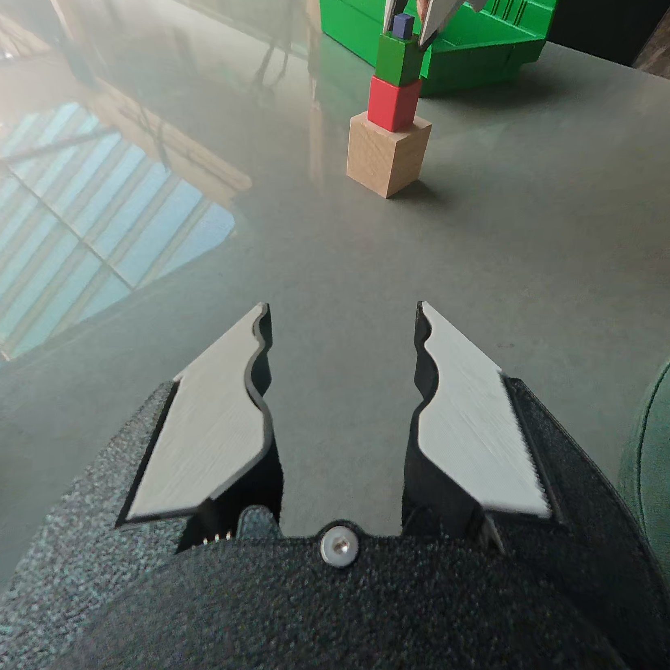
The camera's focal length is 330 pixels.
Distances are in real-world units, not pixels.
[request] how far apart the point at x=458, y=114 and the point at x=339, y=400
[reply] ~41.3 centimetres
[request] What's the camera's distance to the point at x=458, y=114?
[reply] ~40.9 centimetres
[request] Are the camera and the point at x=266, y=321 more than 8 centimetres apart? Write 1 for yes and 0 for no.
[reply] 1
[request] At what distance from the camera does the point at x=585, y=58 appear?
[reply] ~55.8 centimetres
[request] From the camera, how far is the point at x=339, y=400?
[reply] ~19.0 centimetres
